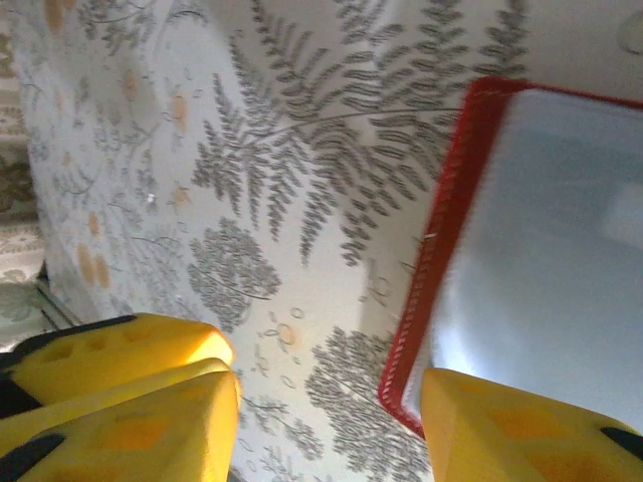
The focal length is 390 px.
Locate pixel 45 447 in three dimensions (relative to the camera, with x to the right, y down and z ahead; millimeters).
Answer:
(-44, 33, 61)

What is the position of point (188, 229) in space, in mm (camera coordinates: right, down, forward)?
(-72, -6, 207)

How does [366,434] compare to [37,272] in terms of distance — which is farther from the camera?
[37,272]

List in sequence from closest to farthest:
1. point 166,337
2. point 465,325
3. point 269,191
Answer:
point 465,325
point 166,337
point 269,191

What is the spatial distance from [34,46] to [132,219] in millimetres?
213

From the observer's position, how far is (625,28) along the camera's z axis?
76 mm

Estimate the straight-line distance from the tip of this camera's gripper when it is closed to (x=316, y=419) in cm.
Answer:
7.9

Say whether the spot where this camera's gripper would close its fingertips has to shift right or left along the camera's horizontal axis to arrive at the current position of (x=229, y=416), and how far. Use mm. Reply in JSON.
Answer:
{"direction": "left", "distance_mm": 23}

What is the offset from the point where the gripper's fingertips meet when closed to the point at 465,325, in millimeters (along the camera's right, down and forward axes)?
(38, -12, 16)

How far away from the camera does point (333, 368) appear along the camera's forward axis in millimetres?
149

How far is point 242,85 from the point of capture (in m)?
0.157

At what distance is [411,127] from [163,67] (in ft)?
0.482

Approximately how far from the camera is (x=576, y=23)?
0.081 meters

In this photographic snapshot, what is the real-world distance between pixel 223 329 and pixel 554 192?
6.42 inches

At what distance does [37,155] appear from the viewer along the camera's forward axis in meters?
0.389

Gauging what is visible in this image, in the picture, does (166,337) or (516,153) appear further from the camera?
(166,337)

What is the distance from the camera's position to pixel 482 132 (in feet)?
0.320

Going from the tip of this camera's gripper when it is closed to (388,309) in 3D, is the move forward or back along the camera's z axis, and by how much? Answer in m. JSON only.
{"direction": "forward", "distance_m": 0.034}

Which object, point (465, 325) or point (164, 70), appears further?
point (164, 70)

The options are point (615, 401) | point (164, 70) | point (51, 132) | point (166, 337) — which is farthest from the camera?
point (51, 132)

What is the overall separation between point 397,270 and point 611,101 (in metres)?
0.067

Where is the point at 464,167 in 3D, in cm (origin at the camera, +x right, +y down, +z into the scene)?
(3.7, -1.9, 10.2)

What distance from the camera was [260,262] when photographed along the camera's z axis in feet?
0.554

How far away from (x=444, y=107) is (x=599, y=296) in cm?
5.8

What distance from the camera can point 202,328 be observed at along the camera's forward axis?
0.442ft

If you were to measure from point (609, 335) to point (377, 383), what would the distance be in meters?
0.072

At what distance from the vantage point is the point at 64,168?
0.337 meters
